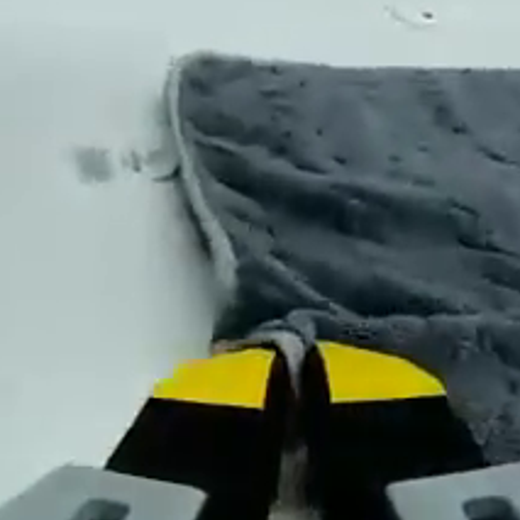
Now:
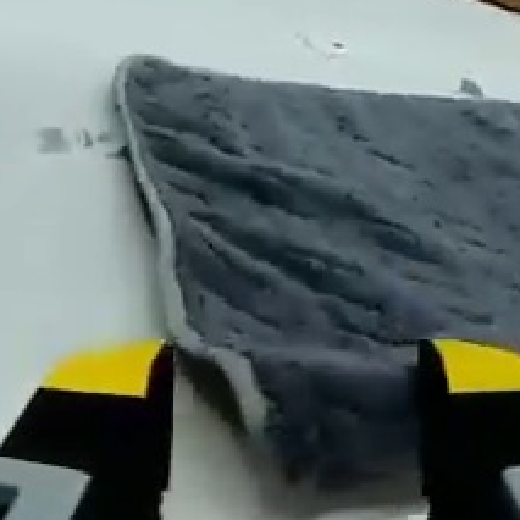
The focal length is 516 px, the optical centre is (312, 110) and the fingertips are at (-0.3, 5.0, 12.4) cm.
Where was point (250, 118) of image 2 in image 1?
[328, 118]
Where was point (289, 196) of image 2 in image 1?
[376, 221]
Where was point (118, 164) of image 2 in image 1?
[169, 190]
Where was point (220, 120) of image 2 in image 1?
[291, 125]
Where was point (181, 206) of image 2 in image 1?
[245, 239]
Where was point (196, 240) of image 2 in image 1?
[263, 281]
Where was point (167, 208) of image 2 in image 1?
[228, 237]
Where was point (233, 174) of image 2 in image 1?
[307, 196]
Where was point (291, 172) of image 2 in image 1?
[378, 187]
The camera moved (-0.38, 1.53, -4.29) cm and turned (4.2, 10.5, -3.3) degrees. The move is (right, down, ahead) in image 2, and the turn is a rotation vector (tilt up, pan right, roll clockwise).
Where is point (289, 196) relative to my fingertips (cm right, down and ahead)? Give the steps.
Same point in image 1: (376, 221)
Lens distortion: small
With the camera's turn undone = (376, 221) rotated by (-4.2, -10.5, 3.3) degrees = (274, 262)
Shift in y = 262 - 196 = 66 px
Pixels from centre = 262 - 110 = 152 px
Depth = (focal length * move down - pixels from centre * move ahead) / shift = (516 * 1.53 - 152 * (-4.29)) / 66 = (789.48 - (-652.08)) / 66 = 1441.56 / 66 = 21.8 cm
Right of the camera = (x - centre x) * depth / focal length = (289 - 312) * 21.8 / 516 = -1.0 cm
Down from the camera = (y - centre y) * depth / focal length = (196 - 110) * 21.8 / 516 = 3.6 cm
From the fingertips = (right, down, depth) - fingertips = (-1.0, 3.6, 21.8) - (-0.3, 5.0, 12.4) = (-0.7, -1.4, 9.4) cm
If I closed now, would that point be between the fingertips? no
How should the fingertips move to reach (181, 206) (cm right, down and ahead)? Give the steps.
Same point in image 1: (245, 239)
Lens distortion: small
With the camera's turn undone = (245, 239) rotated by (-4.2, -10.5, 3.3) degrees = (134, 280)
Shift in y = 280 - 206 = 74 px
Pixels from centre = 280 - 110 = 170 px
Depth = (focal length * move down - pixels from centre * move ahead) / shift = (516 * 1.53 - 170 * (-4.29)) / 74 = (789.48 - (-729.3)) / 74 = 1518.78 / 74 = 20.5 cm
Right of the camera ≈ -5.4 cm
Down from the camera ≈ 4.0 cm
From the fingertips = (right, down, depth) - fingertips = (-5.4, 4.0, 20.5) - (-0.3, 5.0, 12.4) = (-5.1, -1.0, 8.1) cm
If I closed now, would that point be between the fingertips? no
